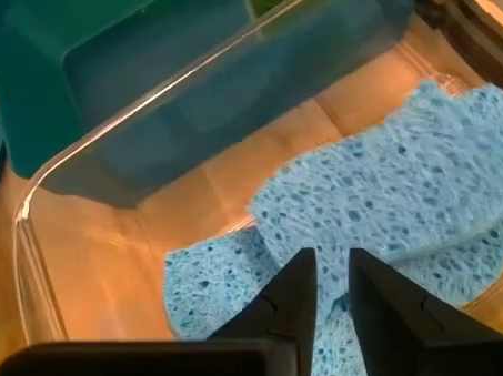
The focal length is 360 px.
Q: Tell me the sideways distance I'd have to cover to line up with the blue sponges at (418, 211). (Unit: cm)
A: Right by 3.8 cm.
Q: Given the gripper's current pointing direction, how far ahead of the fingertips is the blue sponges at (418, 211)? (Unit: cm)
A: 4.2 cm.
